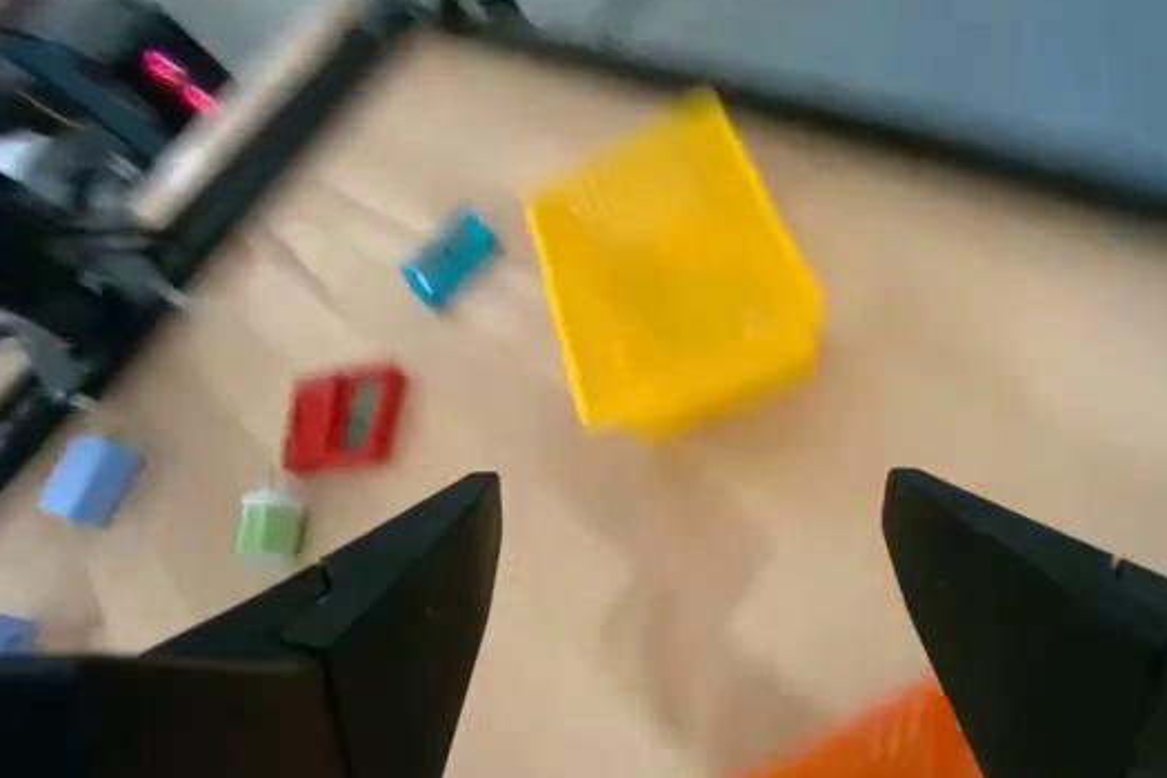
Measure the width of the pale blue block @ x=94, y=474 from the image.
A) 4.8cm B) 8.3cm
A)

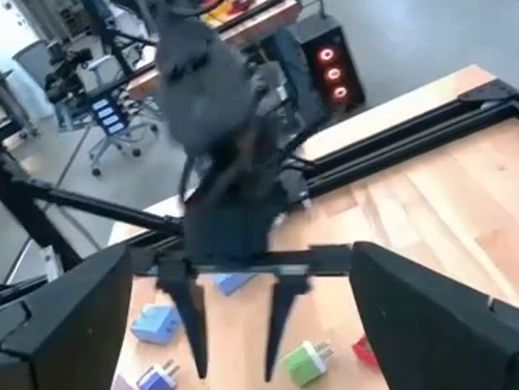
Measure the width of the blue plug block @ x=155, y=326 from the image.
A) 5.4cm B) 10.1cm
A)

